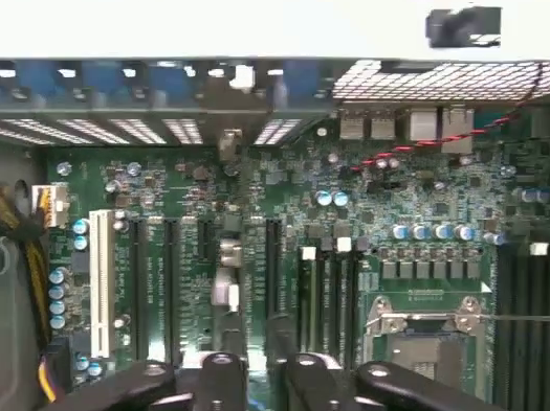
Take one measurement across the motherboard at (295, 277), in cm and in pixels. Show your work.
True span ≈ 27.6 cm
Edges: (51, 306), (497, 255)
Span in the image = sqrt((497 - 51)^2 + (306 - 255)^2) = 449 px
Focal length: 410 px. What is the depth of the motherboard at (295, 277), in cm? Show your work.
Depth = focal length * true span / span in the image = 410 * 27.6 / 449 = 25.2 cm
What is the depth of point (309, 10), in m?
0.099
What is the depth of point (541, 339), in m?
0.257
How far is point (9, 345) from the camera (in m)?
0.219
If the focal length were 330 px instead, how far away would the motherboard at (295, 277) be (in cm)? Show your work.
Depth = focal length * true span / span in the image = 330 * 27.6 / 449 = 20.3 cm
